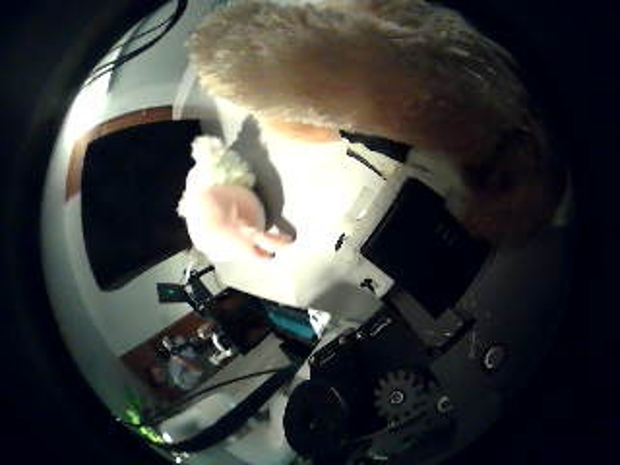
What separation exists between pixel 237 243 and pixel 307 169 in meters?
0.10

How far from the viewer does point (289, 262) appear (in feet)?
0.68

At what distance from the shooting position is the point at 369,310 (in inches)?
6.16

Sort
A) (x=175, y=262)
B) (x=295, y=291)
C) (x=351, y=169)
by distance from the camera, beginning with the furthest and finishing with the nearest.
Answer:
(x=175, y=262), (x=295, y=291), (x=351, y=169)

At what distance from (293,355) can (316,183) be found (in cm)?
162.9

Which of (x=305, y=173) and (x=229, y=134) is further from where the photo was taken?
(x=229, y=134)

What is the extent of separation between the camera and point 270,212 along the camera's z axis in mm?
191

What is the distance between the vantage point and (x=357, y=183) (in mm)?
117

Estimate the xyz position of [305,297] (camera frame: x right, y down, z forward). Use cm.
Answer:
(-0.4, 10.7, 21.7)

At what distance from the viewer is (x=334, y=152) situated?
0.386 feet

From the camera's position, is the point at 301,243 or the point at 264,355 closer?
the point at 301,243

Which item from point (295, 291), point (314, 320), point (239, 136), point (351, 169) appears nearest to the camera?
point (351, 169)

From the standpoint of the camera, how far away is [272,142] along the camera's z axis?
150 millimetres

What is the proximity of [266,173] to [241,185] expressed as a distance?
36mm

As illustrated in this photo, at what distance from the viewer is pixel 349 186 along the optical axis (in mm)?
122

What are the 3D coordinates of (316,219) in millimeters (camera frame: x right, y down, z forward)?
(10, -10, 154)

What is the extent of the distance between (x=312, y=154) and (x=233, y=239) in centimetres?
11.6

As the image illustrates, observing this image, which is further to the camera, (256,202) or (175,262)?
(175,262)

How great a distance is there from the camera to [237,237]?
14.3cm

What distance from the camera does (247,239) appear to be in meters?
0.15

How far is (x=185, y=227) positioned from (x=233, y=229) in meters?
0.15

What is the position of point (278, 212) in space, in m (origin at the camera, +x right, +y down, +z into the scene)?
(-0.037, -0.022, 0.183)

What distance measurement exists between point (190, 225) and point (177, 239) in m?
0.11
